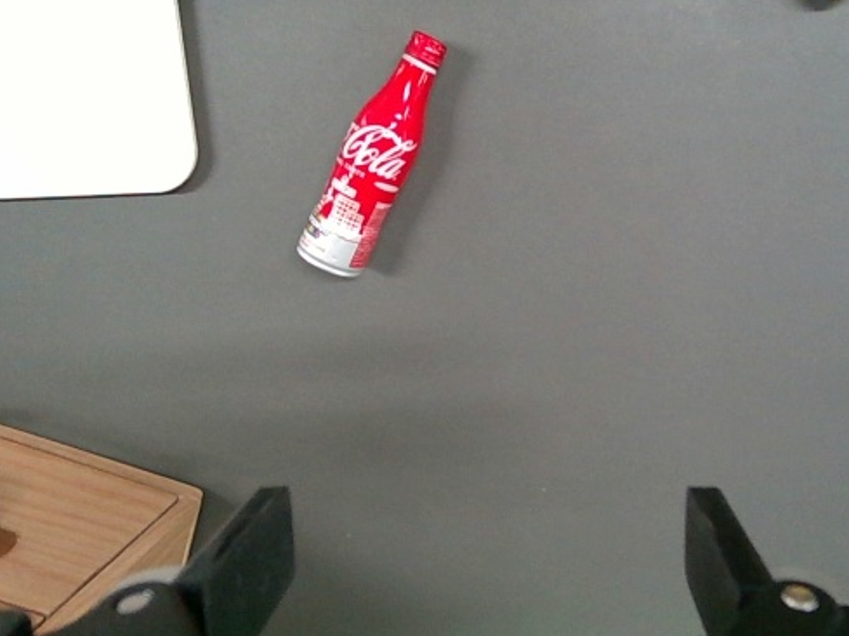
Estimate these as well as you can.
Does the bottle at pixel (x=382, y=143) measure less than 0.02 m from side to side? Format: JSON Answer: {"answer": false}
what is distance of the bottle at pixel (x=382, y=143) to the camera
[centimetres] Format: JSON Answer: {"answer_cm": 49.0}
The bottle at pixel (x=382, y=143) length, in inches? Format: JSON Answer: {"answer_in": 7.6}
